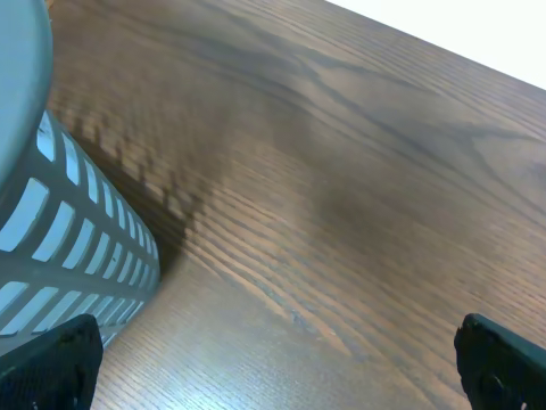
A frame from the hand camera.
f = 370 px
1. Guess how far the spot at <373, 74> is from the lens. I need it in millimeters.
Approximately 420 millimeters.
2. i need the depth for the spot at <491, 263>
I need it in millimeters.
Approximately 344 millimeters.
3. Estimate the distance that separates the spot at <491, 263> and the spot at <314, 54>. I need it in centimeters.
Approximately 29 centimeters.
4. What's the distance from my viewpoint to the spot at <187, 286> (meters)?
Approximately 0.35 meters.
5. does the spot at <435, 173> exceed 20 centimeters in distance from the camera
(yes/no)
Yes.
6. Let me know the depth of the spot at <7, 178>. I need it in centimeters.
Approximately 10 centimeters.
